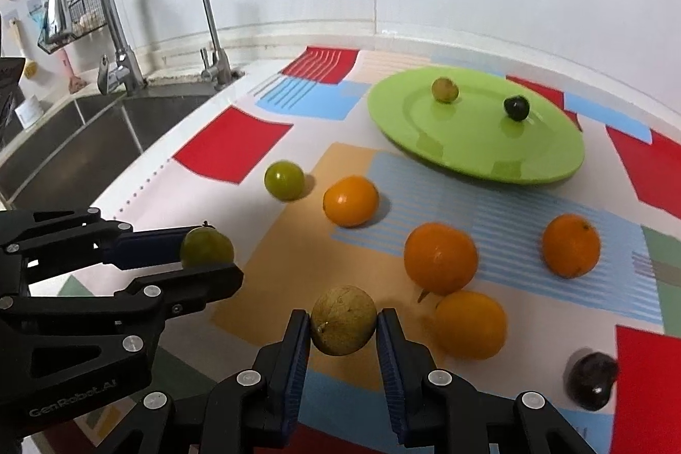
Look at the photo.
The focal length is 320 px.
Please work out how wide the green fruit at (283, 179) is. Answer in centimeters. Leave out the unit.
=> 3
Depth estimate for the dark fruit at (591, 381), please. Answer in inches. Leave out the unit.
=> 4
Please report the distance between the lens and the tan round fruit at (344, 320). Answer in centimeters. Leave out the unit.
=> 11
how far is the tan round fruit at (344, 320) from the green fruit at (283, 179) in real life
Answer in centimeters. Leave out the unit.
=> 13
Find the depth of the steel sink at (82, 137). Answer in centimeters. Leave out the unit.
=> 45
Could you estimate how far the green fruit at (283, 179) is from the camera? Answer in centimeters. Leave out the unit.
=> 21
